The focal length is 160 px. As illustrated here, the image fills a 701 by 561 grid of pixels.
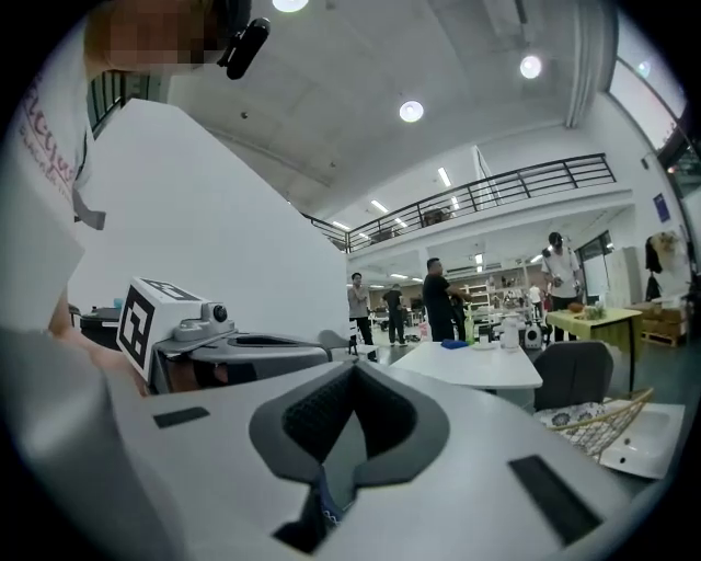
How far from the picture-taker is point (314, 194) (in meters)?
6.33

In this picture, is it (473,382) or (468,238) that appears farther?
(468,238)

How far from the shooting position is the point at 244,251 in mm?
1608

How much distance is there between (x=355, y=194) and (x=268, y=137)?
3.42 meters

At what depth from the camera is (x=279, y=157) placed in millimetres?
4399

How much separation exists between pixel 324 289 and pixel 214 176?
6.775ft

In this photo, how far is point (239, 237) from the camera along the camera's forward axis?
5.169 ft

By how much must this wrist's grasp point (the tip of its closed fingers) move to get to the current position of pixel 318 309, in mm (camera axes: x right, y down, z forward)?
(-497, 353, 2217)

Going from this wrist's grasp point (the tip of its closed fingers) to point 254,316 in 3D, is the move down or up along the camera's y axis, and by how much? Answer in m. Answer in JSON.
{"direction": "down", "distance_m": 0.319}

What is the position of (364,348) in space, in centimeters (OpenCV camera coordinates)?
(16.1, 101.3, 237.2)

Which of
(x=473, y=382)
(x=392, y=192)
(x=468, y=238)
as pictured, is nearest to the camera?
(x=473, y=382)

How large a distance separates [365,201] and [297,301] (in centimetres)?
575.7

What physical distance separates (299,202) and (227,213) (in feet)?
19.91

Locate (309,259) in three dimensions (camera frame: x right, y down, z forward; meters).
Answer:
(-0.639, -0.321, 2.354)

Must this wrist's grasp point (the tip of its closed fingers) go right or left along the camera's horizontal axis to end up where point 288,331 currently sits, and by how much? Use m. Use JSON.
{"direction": "left", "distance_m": 0.777}

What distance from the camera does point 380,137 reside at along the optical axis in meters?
3.81

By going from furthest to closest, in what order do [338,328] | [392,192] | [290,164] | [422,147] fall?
[392,192], [290,164], [422,147], [338,328]

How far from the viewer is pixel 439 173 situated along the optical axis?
4.83 meters

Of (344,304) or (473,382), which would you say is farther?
(344,304)

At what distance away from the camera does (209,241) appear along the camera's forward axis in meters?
1.31

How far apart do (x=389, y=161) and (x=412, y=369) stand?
17.776 feet

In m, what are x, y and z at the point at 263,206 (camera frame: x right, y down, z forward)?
(-1.146, -0.952, 1.859)

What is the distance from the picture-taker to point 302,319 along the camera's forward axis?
6.831ft

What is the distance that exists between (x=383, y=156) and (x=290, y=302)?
490.5 cm

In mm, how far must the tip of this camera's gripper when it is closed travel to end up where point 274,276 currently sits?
1993

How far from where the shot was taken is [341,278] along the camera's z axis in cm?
284.4

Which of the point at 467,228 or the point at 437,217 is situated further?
the point at 437,217
